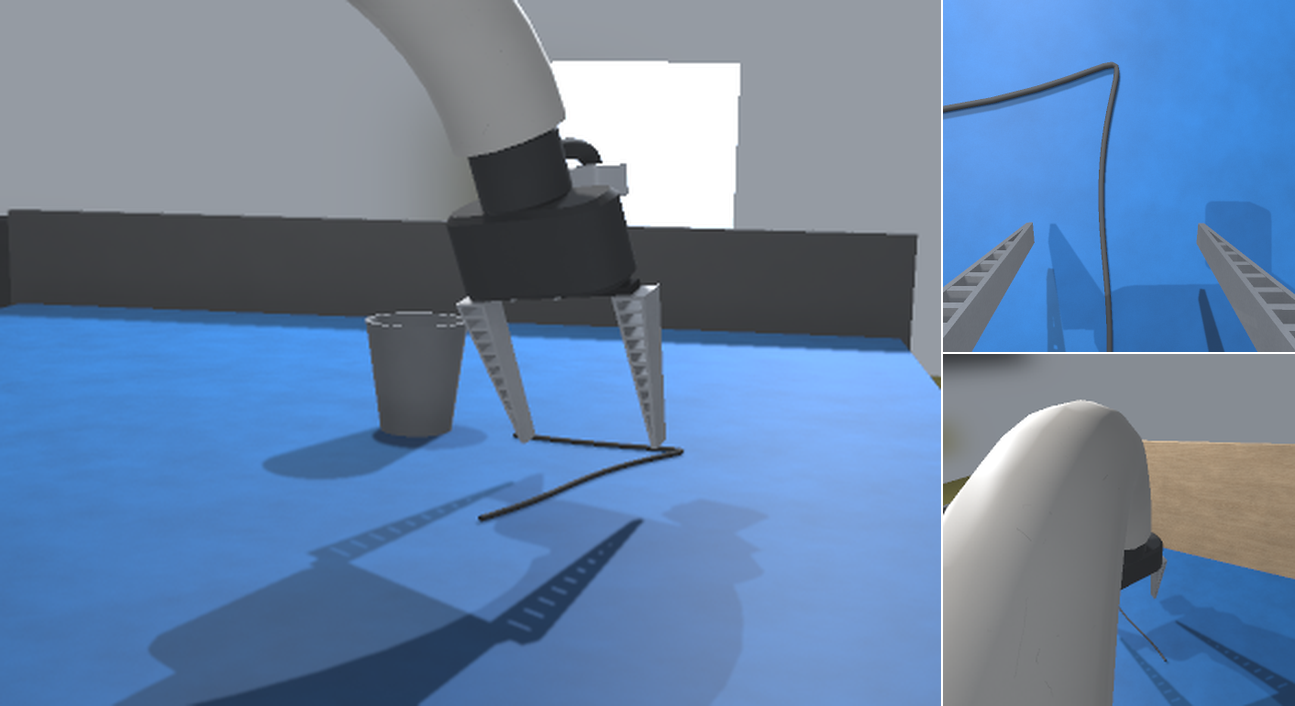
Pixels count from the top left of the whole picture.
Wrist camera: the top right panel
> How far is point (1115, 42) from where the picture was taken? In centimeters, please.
Looks like 18.9 cm.
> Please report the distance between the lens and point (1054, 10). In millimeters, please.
Roughly 184 mm from the viewpoint.
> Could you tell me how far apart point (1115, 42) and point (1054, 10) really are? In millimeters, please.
~49 mm
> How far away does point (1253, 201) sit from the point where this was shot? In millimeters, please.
It's about 200 mm away.
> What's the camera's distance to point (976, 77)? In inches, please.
Around 6.9 in.
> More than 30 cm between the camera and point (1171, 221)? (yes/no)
No.
